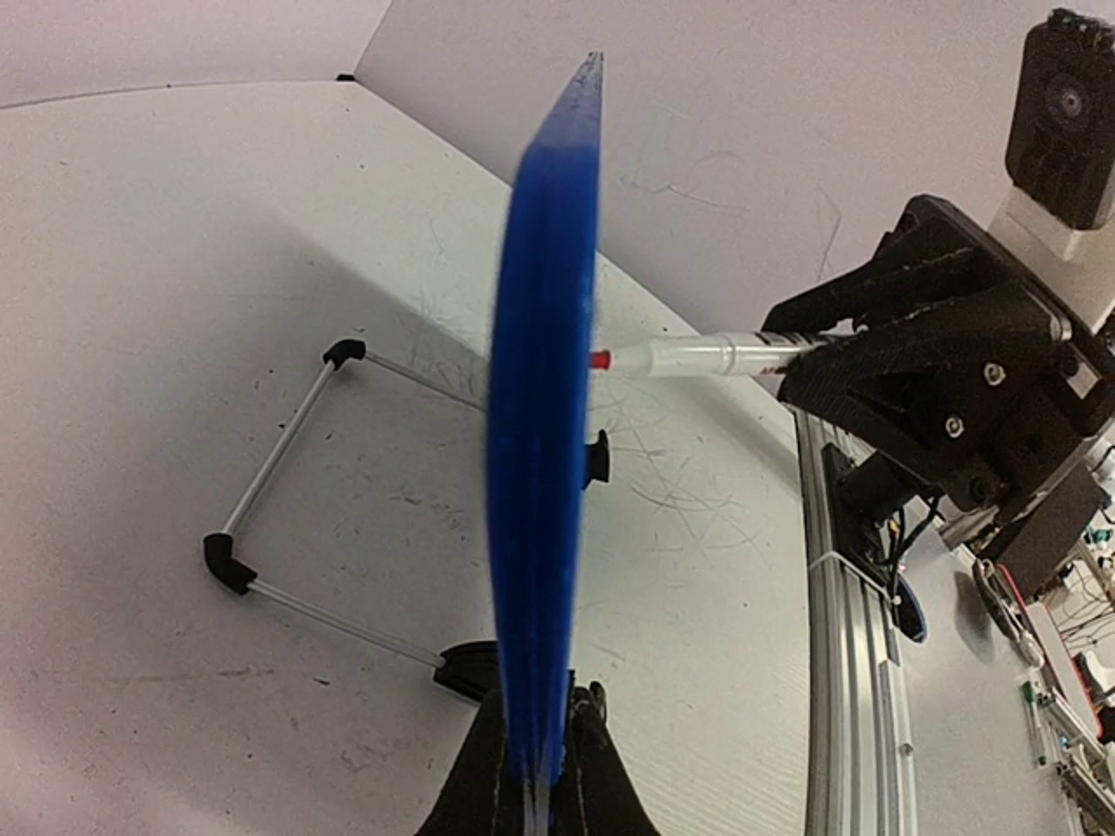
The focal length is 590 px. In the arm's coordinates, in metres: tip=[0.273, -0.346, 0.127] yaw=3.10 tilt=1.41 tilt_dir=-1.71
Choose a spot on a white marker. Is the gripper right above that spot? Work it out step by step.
White marker: at (697, 357)
Spot straight below the gripper: (348, 822)
Error right in the picture ≈ 0.013 m
Error up in the picture ≈ 0.064 m
Picture right, in the arm's axes = (cos(yaw), sin(yaw)) = (cos(3.10), sin(3.10)) = (-0.999, 0.042)
Picture up, in the arm's axes = (-sin(yaw), cos(yaw)) = (-0.042, -0.999)
Move = error right × picture right + error up × picture up = 0.013 × (-0.999, 0.042) + 0.064 × (-0.042, -0.999) = (-0.016, -0.063) m
Target = tip + move = (0.273, -0.346) + (-0.016, -0.063) = (0.257, -0.409) m
Distance to move = √((-0.016)² + (-0.063)²) = 0.065 m
Lined up (within 0.02 m)? 0.065 ≥ 0.02, so no
